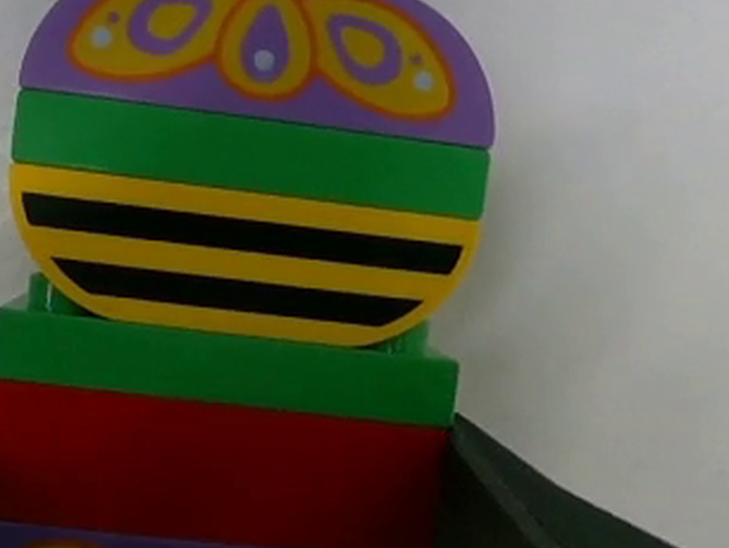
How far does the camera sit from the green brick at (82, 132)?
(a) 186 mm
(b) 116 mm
b
